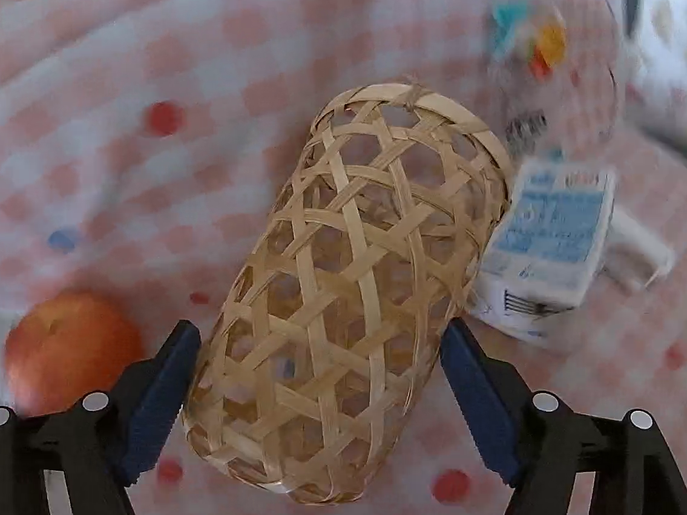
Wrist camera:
(1) Ignore everything else; how wide is the woven bamboo basket @ (351, 269)?
Solution: 2.4 inches, roughly.
(2) Can you estimate how far the red-orange apple @ (72, 348) is from the woven bamboo basket @ (351, 269)?
Solution: That's roughly 5.4 inches.
(3) Depth-wise, the woven bamboo basket @ (351, 269) or the red-orange apple @ (72, 348): which comes first?
Solution: It's the woven bamboo basket.
